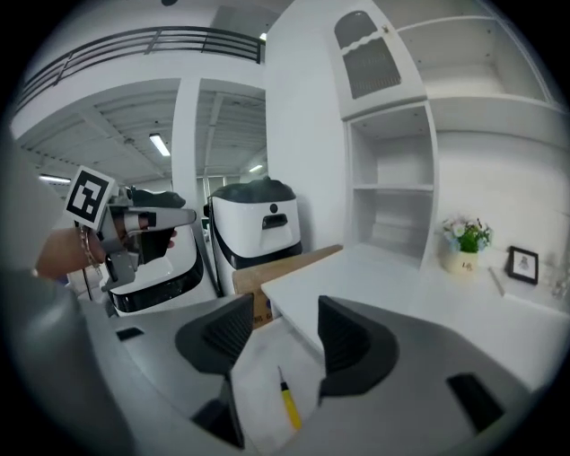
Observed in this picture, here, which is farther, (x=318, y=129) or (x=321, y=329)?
(x=318, y=129)

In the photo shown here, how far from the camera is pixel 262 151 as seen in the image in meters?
3.79

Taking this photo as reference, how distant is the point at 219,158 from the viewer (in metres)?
3.92

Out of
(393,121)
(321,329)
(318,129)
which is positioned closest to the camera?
(321,329)

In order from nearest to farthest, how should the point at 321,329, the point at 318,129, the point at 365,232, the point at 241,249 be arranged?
the point at 321,329 < the point at 365,232 < the point at 241,249 < the point at 318,129

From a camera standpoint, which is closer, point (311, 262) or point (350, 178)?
point (350, 178)

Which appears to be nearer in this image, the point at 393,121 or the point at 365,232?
the point at 393,121

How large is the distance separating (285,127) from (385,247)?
1.22 m

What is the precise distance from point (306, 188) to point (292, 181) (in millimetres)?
192

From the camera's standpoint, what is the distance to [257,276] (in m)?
0.51

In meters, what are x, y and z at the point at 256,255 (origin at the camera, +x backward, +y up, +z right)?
(-0.710, -0.147, -0.154)

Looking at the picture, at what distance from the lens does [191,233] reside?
64.6cm

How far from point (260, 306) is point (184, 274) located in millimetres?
412

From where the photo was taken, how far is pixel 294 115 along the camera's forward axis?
0.92 m

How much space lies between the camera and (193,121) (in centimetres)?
94.3

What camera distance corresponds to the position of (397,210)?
1.650ft

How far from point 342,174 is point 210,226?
893 millimetres

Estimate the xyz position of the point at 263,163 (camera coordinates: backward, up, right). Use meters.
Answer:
(-4.654, 2.350, -0.793)

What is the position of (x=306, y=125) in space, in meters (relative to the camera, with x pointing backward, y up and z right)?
(-0.847, 0.755, 0.155)

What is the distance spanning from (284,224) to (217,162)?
476.8cm

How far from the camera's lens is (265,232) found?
0.73 metres

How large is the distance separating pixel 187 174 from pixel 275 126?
3.191 feet

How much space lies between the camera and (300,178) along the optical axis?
1.03m
